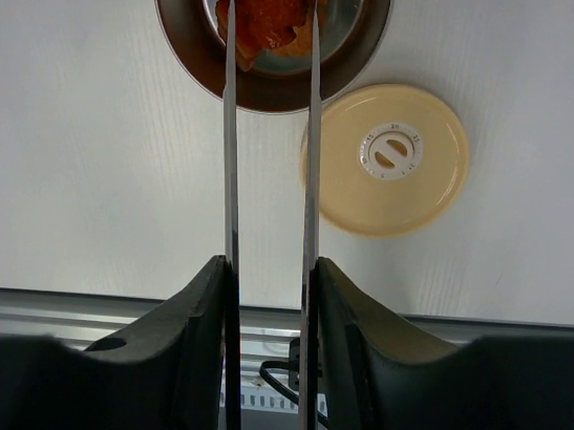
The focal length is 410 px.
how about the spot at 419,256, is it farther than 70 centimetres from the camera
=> no
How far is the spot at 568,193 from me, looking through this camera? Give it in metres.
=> I'd estimate 0.300 metres.
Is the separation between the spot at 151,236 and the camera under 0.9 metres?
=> yes
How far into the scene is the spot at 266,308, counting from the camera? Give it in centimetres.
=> It's about 38.2 centimetres away.
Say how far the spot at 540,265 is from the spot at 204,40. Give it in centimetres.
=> It comes to 30.6 centimetres.
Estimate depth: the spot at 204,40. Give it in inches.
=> Close to 9.2 inches.
